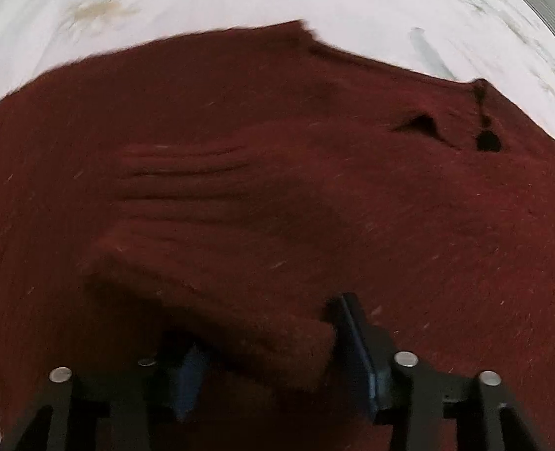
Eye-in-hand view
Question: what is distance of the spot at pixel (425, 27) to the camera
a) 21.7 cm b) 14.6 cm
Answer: a

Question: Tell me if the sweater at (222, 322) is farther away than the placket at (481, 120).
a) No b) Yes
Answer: a

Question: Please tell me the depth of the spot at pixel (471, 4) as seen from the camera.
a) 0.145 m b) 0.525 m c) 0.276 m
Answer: c

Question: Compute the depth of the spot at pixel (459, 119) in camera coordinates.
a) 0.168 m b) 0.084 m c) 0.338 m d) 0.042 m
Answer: a

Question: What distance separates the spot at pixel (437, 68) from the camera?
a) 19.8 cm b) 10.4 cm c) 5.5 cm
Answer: a

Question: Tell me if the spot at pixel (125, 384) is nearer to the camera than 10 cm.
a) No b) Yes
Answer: b

